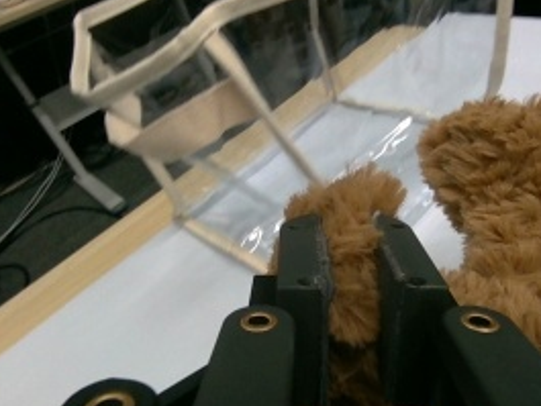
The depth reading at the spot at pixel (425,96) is 19 in.
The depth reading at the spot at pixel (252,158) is 20 in.
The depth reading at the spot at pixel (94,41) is 13 in.
